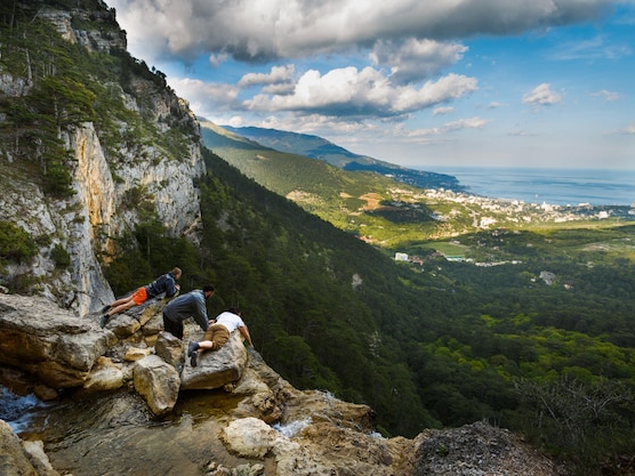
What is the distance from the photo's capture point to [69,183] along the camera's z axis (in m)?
25.7

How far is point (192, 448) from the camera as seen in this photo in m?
7.50

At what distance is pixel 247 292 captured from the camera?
5525 centimetres

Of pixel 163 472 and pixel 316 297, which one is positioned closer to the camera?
pixel 163 472

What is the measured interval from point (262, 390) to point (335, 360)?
49.6 meters

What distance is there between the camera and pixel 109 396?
8.86 meters

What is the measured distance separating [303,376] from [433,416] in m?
32.5

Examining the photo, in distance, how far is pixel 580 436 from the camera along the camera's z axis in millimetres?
14778

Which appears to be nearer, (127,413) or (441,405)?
(127,413)

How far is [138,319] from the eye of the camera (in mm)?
12639

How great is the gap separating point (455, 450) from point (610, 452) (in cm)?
393

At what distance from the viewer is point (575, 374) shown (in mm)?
68859

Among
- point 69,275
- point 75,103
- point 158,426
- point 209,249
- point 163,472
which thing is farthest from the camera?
point 209,249

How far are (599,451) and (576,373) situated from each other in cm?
7697

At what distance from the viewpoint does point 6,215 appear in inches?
769

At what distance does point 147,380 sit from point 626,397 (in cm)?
2378

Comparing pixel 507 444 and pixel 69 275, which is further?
pixel 69 275

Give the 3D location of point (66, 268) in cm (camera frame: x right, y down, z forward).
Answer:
(-1683, 207, 2234)

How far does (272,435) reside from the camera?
815cm

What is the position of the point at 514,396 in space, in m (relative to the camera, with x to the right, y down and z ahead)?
(36.43, 29.54, 66.10)

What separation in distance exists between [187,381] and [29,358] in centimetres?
389

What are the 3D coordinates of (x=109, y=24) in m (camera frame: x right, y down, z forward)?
(-46.38, -47.35, 74.46)

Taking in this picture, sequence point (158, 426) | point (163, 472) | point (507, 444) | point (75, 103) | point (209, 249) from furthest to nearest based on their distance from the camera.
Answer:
point (209, 249), point (75, 103), point (507, 444), point (158, 426), point (163, 472)
